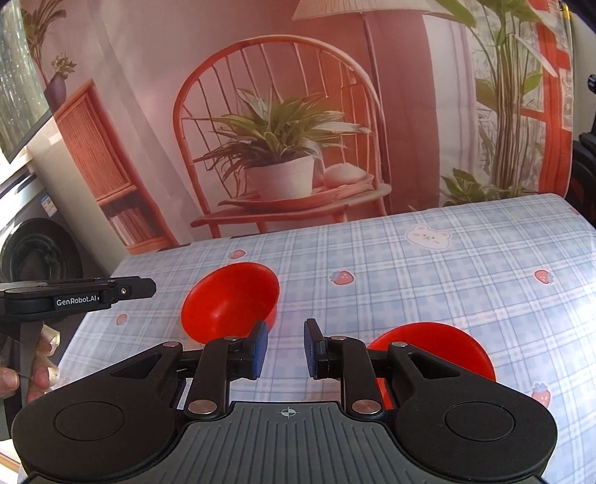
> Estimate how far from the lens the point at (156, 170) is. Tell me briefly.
Looking through the camera, the point at (156, 170) is about 570 millimetres away.
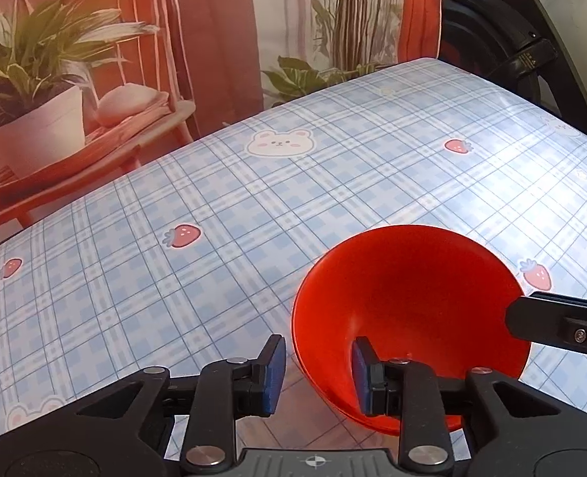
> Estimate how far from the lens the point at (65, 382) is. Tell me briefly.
Looking through the camera, the point at (65, 382) is about 213 millimetres away.
